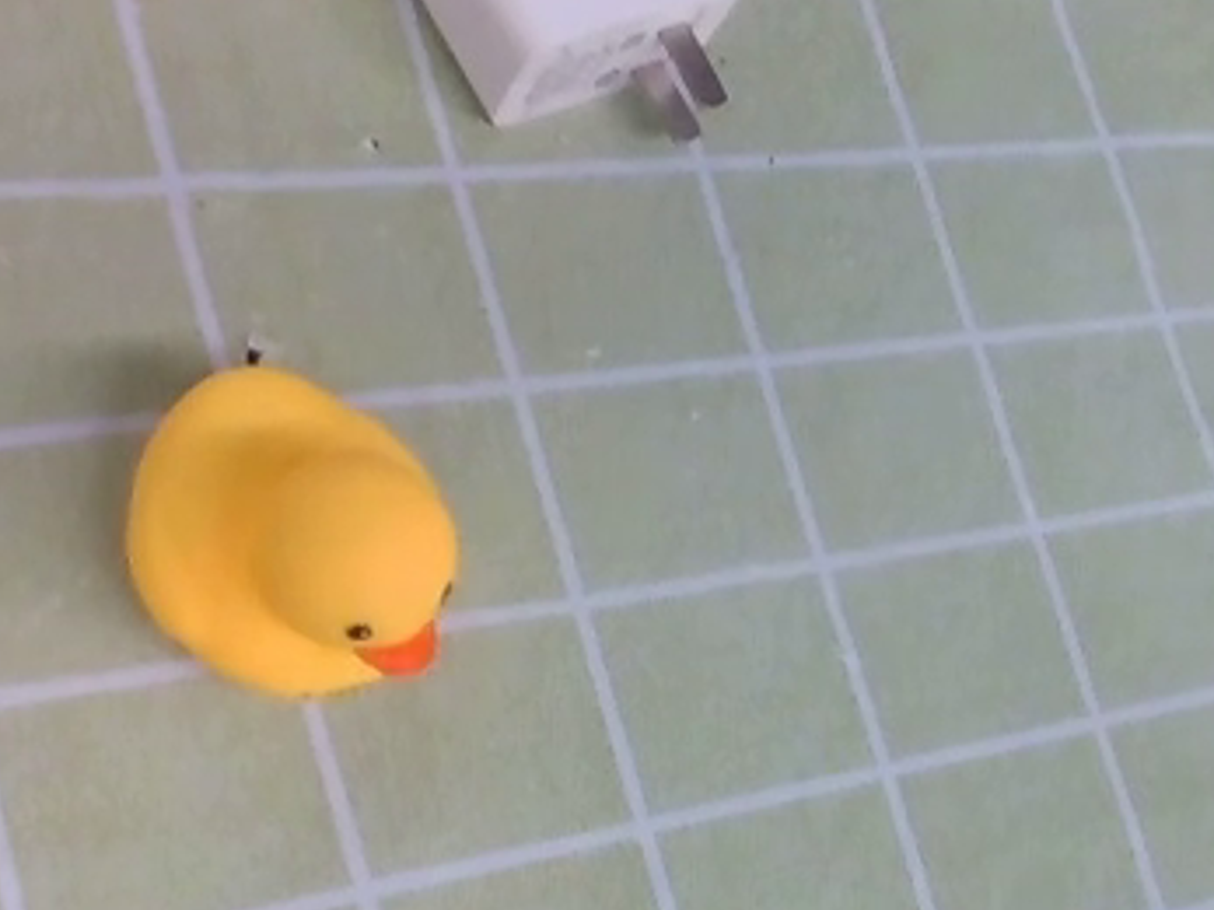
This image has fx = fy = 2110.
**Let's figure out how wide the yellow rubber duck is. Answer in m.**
roughly 0.050 m

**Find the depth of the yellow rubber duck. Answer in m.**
It's roughly 0.301 m from the lens.

